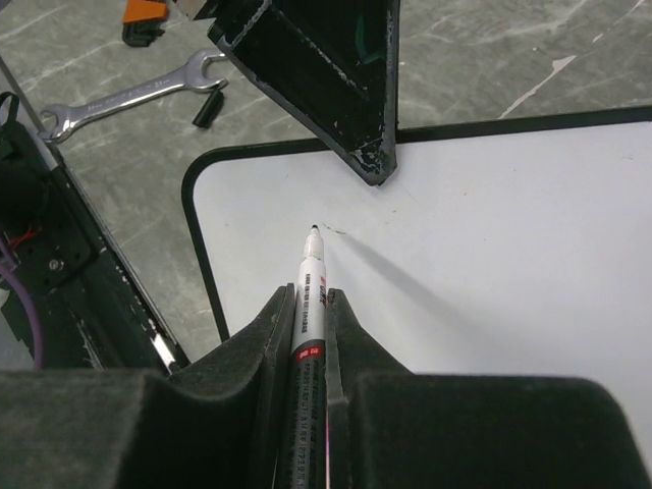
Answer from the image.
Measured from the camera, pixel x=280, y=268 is 21.8 centimeters away.
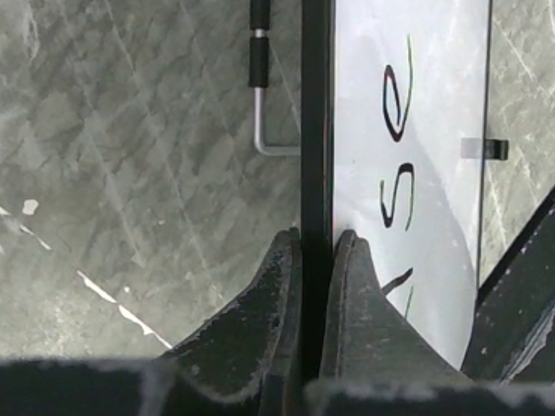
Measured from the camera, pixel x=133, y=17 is 30.9 centimeters away.
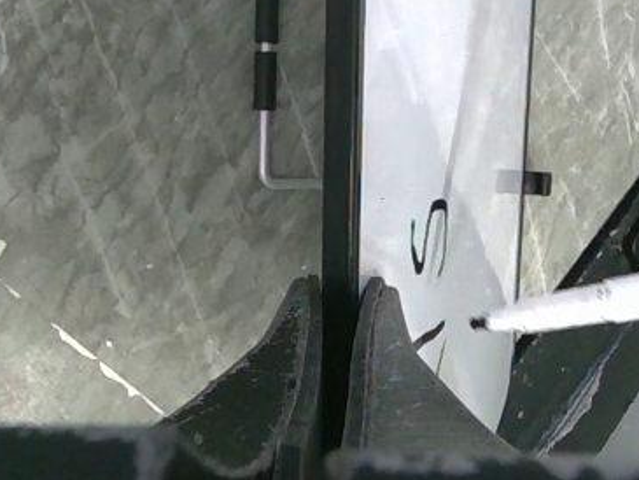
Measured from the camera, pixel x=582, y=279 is 47.7 centimeters away.
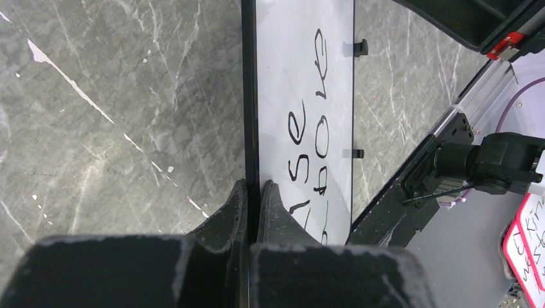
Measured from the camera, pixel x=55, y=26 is 26.2 centimeters away.
